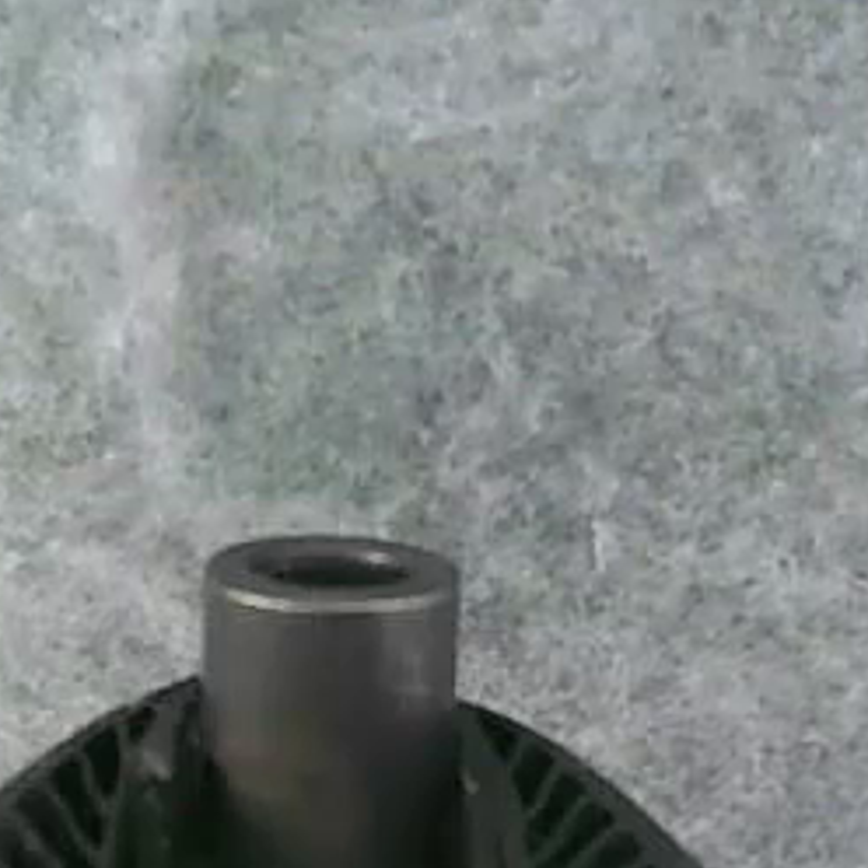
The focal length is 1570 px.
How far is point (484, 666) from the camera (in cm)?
16.0
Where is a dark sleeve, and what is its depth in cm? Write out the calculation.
Position in the image: (330, 666)
Edge pixels: (215, 801), (460, 801)
Span in pixels = 460 - 215 = 245 px
Real span ≈ 1.9 cm
Depth = focal length * real span / span in pixels = 1570 * 1.9 / 245 = 12.2 cm
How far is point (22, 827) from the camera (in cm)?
11.0
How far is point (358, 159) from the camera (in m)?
0.16
